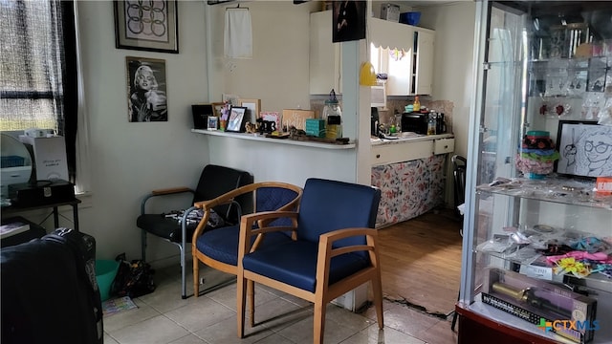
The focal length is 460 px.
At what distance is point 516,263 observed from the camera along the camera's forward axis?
2051 millimetres

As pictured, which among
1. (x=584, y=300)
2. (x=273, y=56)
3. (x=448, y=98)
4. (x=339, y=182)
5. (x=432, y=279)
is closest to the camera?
(x=584, y=300)

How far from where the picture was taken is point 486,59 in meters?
2.06

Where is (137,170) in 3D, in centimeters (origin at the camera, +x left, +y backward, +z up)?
(126, -341, 1)

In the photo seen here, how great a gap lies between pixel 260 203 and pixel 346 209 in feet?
2.84

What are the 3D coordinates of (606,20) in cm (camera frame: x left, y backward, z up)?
(-127, -193, 64)

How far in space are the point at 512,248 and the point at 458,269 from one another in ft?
4.81

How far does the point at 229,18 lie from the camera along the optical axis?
3.54 meters

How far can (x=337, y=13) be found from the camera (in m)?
2.73

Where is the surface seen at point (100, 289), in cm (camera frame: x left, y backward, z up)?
(133, -296, -76)

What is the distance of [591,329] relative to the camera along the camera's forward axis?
1.90 meters

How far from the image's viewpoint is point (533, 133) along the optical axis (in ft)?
6.92

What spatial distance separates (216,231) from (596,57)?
2.31 m

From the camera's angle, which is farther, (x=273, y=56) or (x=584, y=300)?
(x=273, y=56)

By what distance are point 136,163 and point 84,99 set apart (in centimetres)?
58

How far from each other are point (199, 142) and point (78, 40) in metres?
1.16

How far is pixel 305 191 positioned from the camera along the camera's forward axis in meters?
2.78

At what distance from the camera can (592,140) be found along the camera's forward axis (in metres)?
1.99

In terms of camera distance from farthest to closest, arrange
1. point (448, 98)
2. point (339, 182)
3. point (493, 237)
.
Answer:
point (448, 98) → point (339, 182) → point (493, 237)

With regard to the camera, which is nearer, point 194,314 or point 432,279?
point 194,314

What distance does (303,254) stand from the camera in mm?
2459

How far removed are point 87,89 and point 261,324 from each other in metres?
1.94

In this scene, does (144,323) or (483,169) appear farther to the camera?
(144,323)
